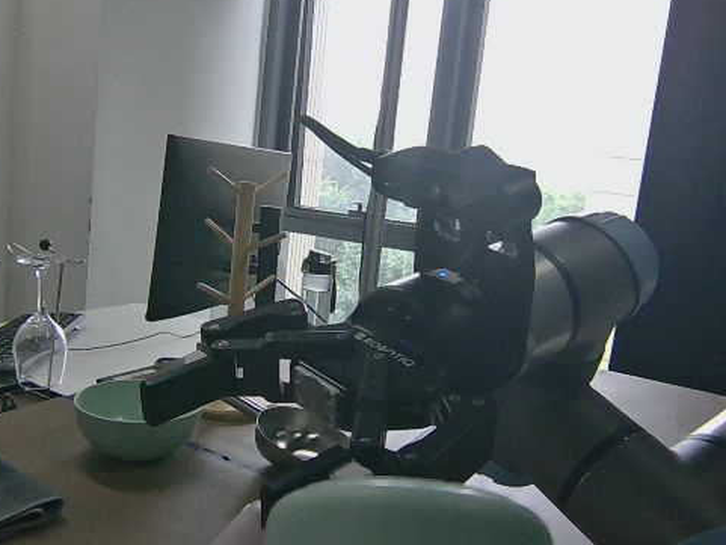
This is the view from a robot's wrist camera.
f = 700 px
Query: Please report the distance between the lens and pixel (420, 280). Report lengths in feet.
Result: approx. 1.2 feet
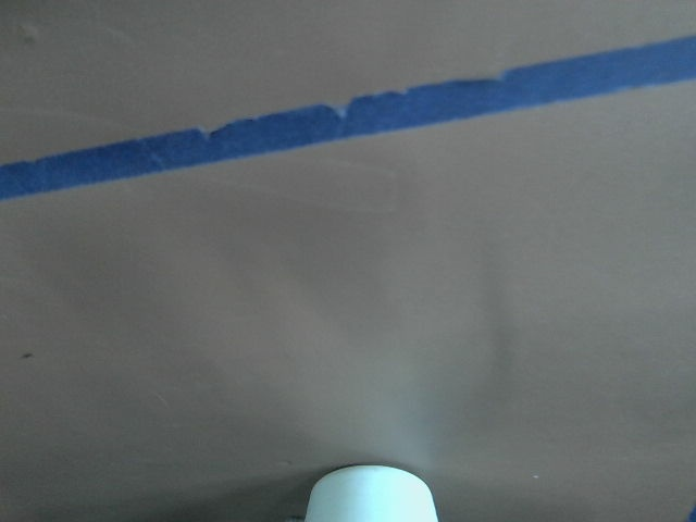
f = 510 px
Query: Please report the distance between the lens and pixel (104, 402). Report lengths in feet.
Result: approx. 0.7 feet
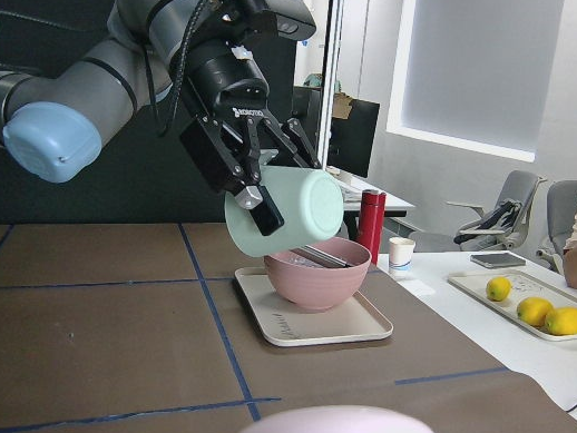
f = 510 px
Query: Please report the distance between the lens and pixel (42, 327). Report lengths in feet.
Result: approx. 2.6 feet
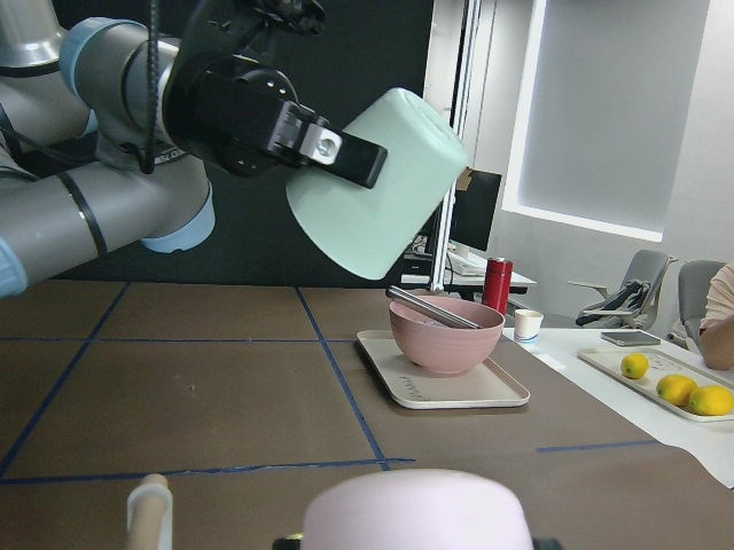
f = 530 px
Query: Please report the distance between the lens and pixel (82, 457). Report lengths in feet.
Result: approx. 1.9 feet
